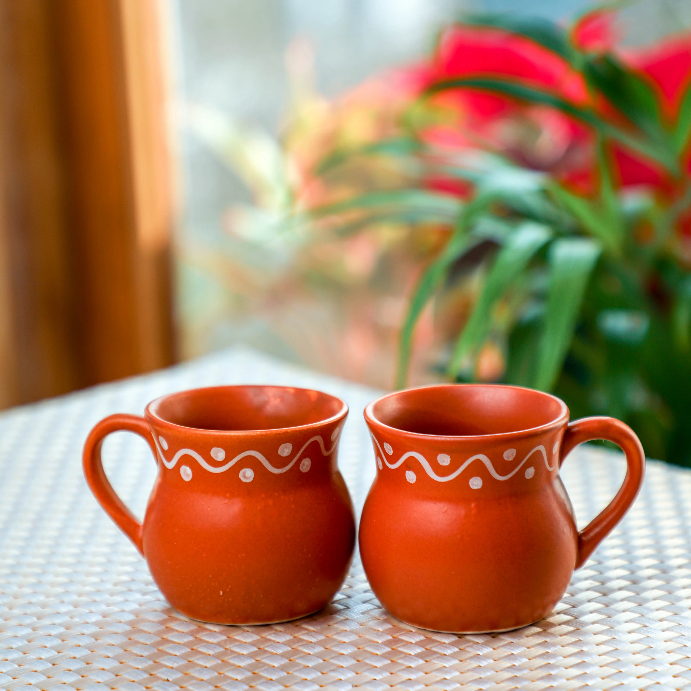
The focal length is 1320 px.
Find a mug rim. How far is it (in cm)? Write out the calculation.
Pixel: (470, 437)
Endpoints: (363, 412), (569, 415)
Span in pixels = sqrt((569 - 363)^2 + (415 - 412)^2) = 206 px
True span ≈ 7.9 cm
Depth = focal length * true span / span in pixels = 1320 * 7.9 / 206 = 50.6 cm
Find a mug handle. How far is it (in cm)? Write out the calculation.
Pixel: (627, 487)
Endpoints: (580, 567), (609, 418)
Span in pixels = sqrt((609 - 580)^2 + (567 - 418)^2) = 152 px
True span ≈ 6.0 cm
Depth = focal length * true span / span in pixels = 1320 * 6.0 / 152 = 52.1 cm
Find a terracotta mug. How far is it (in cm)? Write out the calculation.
Pixel: (479, 504)
Endpoints: (382, 604), (566, 409)
Span in pixels = sqrt((566 - 382)^2 + (604 - 409)^2) = 268 px
True span ≈ 10.2 cm
Depth = focal length * true span / span in pixels = 1320 * 10.2 / 268 = 50.2 cm
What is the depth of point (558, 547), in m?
0.508
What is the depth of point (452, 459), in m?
0.495
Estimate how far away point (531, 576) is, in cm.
50.0
